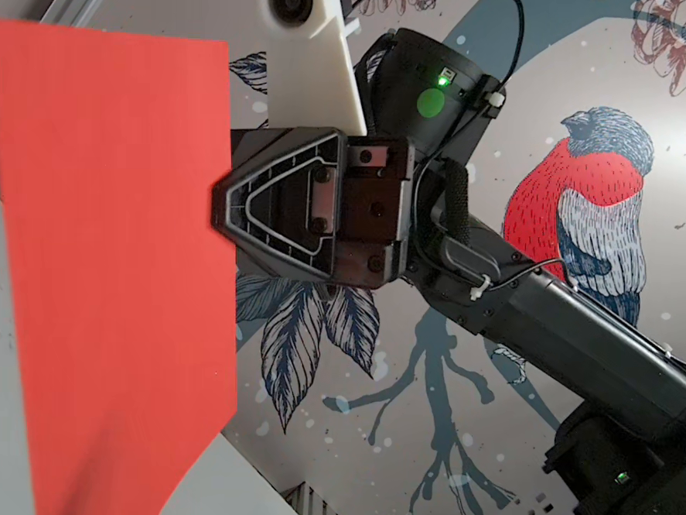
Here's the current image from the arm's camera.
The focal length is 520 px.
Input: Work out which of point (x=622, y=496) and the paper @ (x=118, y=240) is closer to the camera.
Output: paper @ (x=118, y=240)
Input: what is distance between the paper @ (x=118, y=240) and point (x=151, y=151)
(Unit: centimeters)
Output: 2.4
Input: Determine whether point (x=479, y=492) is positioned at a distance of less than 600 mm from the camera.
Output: Nope.
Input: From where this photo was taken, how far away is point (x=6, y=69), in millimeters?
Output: 73
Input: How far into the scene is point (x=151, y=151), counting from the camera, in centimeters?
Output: 11.9
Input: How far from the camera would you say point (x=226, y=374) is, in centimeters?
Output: 18.4
